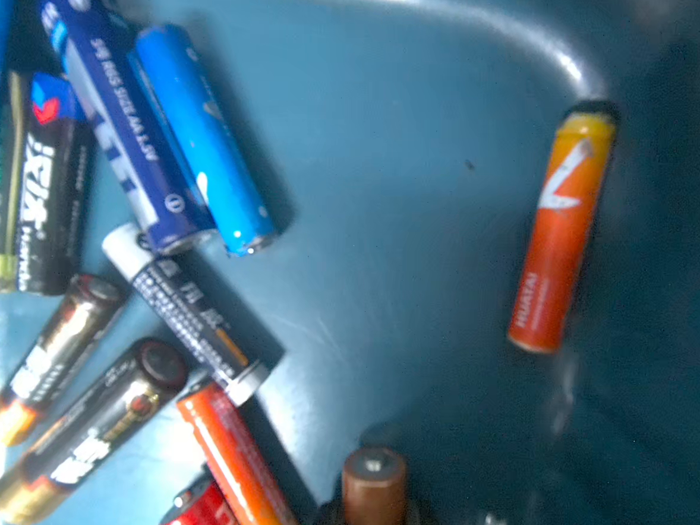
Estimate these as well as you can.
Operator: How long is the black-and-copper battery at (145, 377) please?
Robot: ~52 mm
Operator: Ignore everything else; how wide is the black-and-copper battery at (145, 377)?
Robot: ~13 mm
